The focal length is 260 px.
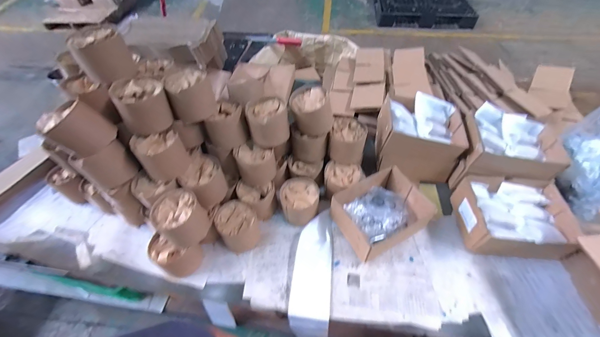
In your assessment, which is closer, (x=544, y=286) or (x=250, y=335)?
(x=544, y=286)

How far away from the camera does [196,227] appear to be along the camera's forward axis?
53.2cm

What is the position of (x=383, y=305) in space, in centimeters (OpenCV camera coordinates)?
(17.0, 28.0, 53.2)

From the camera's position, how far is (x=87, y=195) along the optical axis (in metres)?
0.658

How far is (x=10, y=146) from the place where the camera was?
0.873 metres

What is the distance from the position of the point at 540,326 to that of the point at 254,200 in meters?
0.623

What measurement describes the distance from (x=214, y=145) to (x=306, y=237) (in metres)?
0.308

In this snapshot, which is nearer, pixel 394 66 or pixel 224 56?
pixel 394 66

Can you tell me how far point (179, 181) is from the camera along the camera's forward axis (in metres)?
0.564

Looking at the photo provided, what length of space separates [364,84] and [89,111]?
28.31 inches

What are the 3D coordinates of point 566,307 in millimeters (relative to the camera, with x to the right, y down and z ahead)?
(519, 270, 508)

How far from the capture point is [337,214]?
602mm

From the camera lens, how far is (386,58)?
897 mm

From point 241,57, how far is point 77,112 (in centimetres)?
85.5

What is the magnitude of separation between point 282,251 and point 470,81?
71.6 cm

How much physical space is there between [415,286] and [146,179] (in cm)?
62.3

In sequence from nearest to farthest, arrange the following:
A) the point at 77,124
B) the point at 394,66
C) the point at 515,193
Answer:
the point at 77,124 < the point at 515,193 < the point at 394,66

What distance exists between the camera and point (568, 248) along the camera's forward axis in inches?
20.95

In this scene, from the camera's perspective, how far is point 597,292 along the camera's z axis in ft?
1.637

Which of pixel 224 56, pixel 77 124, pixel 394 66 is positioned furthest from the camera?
pixel 224 56

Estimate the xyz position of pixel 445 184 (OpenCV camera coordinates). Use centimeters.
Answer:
(38.7, 4.2, 69.4)

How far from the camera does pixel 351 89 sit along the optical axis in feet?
2.722

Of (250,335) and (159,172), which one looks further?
(250,335)
